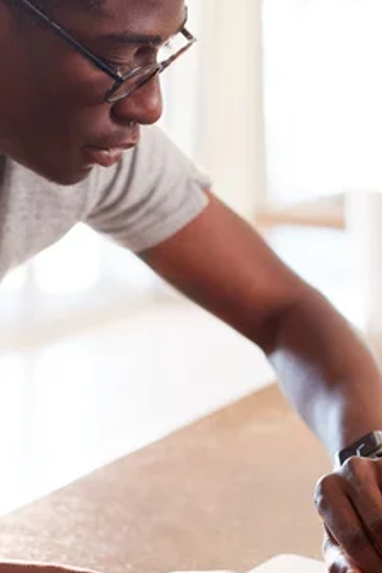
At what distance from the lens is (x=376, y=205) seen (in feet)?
11.4

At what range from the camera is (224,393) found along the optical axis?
4965 millimetres

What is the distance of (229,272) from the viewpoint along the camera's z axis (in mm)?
1445

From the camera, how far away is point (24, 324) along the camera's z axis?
5.64 metres

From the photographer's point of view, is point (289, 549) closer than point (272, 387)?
Yes

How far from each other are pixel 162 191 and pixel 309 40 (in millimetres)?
8288

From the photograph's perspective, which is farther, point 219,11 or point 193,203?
point 219,11

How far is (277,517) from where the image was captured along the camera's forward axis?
1.24 metres

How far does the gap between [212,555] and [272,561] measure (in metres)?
0.07

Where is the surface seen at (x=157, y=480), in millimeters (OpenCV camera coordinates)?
(-33, 194, 1320)

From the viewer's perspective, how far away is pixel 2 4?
1.05 meters

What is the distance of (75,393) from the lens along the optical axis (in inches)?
190

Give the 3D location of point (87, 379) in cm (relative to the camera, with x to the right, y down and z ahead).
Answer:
(-40, 36, 503)

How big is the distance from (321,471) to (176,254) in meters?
0.28

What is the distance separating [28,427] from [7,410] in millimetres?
250

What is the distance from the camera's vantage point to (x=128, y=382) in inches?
198

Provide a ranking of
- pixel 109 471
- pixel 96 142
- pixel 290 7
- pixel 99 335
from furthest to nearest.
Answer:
pixel 290 7
pixel 99 335
pixel 109 471
pixel 96 142

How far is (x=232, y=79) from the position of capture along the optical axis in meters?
6.10

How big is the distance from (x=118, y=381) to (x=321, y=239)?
417 cm

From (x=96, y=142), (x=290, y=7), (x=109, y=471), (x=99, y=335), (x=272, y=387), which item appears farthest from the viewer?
(x=290, y=7)

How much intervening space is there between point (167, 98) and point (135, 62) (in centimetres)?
495

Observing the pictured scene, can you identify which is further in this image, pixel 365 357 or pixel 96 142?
pixel 365 357

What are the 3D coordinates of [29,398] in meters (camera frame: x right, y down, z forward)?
(-0.58, 0.40, 4.73)
